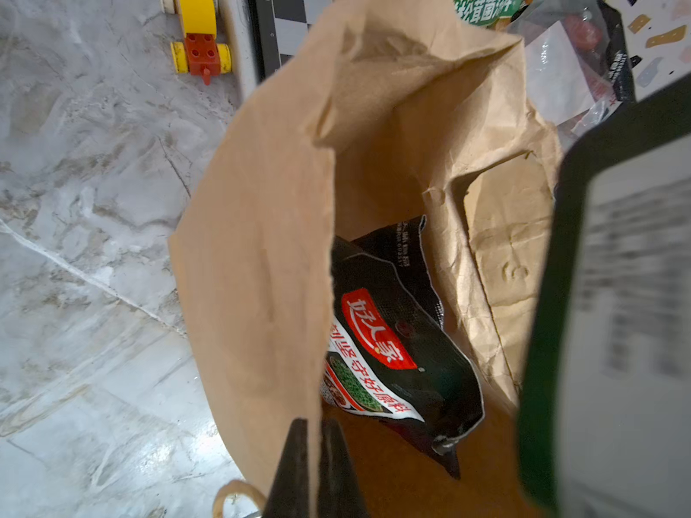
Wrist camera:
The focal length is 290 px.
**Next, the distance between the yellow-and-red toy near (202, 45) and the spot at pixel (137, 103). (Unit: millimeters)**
91

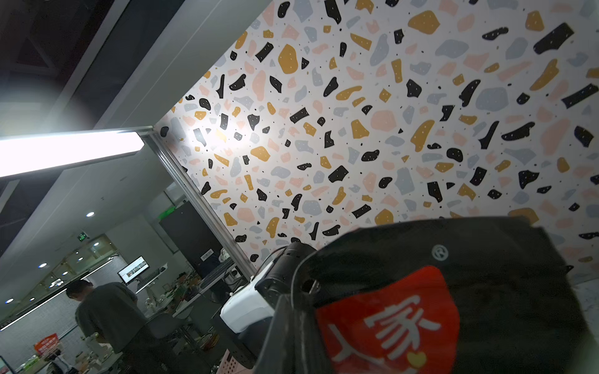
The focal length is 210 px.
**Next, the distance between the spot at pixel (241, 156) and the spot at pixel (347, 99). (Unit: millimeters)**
351

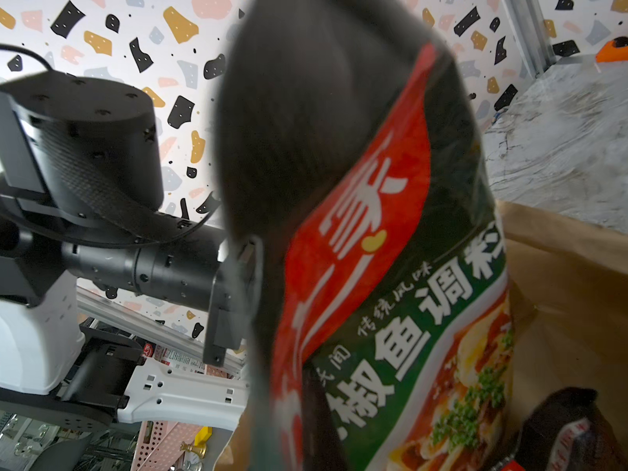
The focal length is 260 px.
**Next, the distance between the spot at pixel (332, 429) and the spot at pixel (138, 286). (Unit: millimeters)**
160

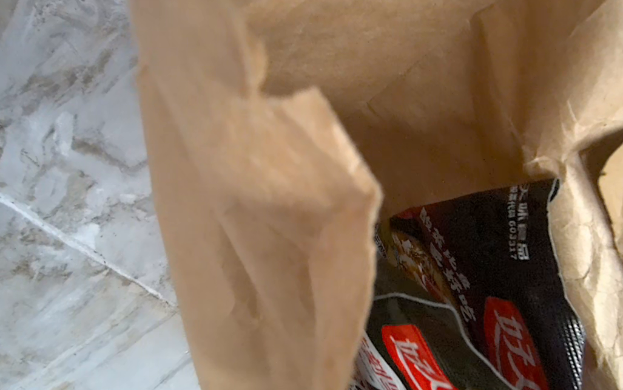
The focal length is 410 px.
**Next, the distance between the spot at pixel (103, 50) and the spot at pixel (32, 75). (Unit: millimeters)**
51

